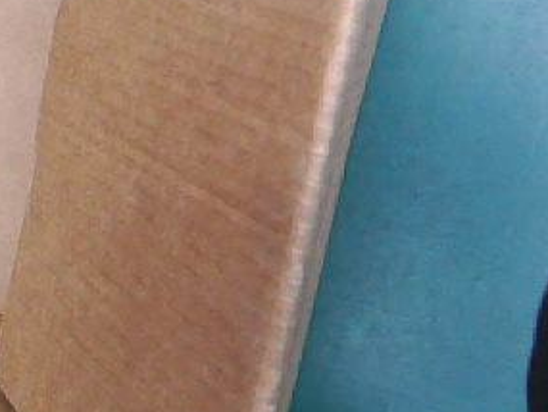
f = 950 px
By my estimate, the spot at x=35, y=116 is 27.8 cm from the camera.
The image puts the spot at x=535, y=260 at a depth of 26.1 cm.
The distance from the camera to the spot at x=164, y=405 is 19.0 cm.
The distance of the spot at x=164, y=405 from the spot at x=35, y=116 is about 12.0 cm.
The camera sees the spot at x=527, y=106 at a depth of 25.5 cm.
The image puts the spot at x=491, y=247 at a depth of 26.3 cm.
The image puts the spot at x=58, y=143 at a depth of 24.1 cm.
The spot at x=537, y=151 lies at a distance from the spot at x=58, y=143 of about 12.5 cm.
